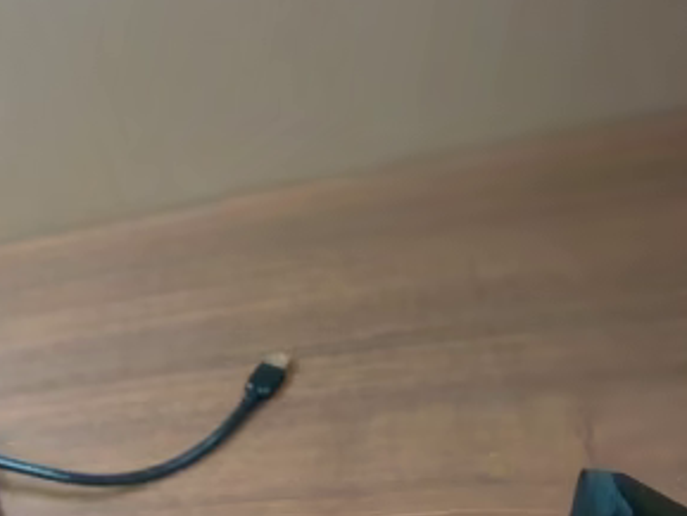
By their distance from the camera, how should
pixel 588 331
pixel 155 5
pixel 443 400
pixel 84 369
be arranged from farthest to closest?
pixel 155 5, pixel 84 369, pixel 588 331, pixel 443 400

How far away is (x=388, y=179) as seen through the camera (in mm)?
607

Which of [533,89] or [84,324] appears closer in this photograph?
[84,324]

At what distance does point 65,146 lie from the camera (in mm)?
619

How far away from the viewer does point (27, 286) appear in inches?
22.69

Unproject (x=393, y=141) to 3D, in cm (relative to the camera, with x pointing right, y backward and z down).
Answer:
(3.7, -62.5, -9.3)

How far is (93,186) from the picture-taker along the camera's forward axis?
637 millimetres

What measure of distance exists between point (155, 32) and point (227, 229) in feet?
0.53

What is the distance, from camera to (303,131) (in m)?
0.62

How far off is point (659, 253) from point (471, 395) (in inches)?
5.92

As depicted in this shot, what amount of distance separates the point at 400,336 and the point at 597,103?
28.6 cm

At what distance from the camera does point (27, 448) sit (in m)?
0.41

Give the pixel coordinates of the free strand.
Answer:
[153, 476]

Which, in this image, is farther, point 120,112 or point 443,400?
point 120,112

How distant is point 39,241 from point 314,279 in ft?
0.95

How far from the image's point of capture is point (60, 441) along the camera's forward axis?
1.334 feet

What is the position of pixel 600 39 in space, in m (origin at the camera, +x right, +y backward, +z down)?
(0.182, -0.587, -0.159)

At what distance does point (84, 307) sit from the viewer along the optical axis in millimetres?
528
